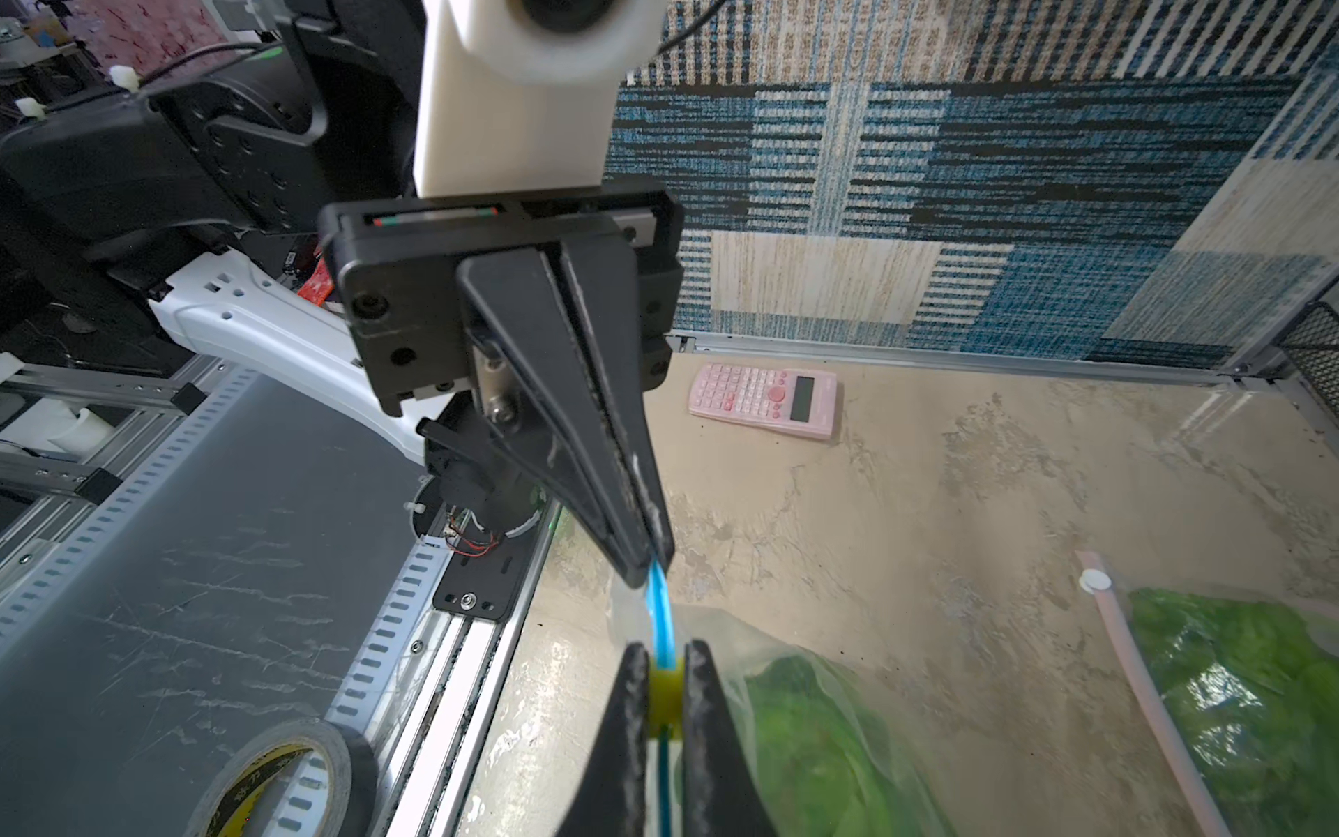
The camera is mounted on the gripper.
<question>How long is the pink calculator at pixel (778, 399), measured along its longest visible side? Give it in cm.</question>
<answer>15.5cm</answer>
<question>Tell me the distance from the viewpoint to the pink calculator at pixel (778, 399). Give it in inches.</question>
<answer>20.1in</answer>
